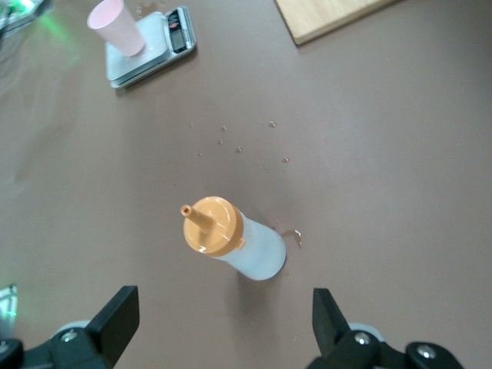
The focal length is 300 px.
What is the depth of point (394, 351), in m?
0.10
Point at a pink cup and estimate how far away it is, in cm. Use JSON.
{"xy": [111, 19], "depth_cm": 53.1}
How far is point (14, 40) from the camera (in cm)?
92.2
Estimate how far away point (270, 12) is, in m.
0.57
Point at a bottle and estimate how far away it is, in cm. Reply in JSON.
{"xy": [219, 232], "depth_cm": 25.9}
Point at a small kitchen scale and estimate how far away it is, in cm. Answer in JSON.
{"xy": [167, 34], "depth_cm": 61.9}
